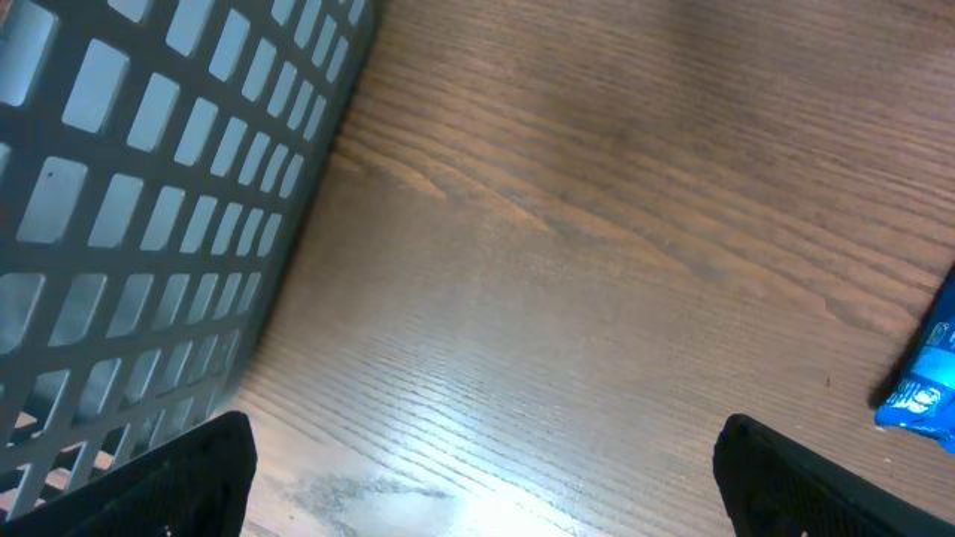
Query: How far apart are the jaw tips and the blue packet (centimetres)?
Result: about 29.9 cm
